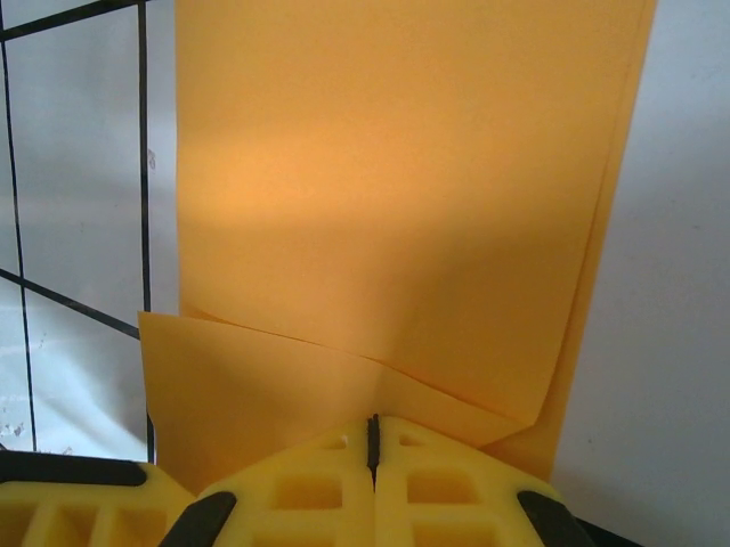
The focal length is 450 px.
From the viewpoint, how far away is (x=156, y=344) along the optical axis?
13.8cm

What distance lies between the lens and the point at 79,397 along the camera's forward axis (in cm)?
17.9

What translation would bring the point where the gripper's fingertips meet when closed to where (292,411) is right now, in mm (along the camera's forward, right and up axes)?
(15, -19, 2)

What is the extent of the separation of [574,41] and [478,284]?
0.040 metres

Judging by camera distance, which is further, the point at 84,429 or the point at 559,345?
the point at 84,429

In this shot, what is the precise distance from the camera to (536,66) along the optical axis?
2.72 inches

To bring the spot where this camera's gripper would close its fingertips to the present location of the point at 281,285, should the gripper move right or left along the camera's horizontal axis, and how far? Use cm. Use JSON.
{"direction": "left", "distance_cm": 2.1}

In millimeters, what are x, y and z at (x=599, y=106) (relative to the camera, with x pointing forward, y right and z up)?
(65, 34, 25)

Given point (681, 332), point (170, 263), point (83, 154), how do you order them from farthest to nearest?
point (83, 154)
point (170, 263)
point (681, 332)

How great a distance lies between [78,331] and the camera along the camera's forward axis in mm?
172

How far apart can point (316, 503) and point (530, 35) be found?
8.1cm

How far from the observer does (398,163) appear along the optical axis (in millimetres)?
85

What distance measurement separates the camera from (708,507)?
0.209 feet

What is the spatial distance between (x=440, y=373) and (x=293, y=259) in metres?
0.041

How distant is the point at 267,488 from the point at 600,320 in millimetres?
56

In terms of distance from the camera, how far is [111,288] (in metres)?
0.153

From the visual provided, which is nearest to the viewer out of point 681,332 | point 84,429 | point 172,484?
point 681,332

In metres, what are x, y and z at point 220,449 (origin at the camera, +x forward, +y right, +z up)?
(0.129, -0.041, -0.049)

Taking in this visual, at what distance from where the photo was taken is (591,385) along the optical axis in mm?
71

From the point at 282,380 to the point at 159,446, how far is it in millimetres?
70

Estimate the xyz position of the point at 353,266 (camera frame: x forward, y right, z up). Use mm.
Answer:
(93, -2, 3)

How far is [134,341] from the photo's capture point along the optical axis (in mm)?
149

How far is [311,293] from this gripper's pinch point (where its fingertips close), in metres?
0.035

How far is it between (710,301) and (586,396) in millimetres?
22

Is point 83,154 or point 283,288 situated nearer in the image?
point 283,288

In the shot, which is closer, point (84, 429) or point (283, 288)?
point (283, 288)

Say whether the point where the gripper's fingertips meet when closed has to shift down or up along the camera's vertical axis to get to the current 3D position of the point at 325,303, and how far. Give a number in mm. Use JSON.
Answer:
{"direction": "up", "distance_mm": 29}
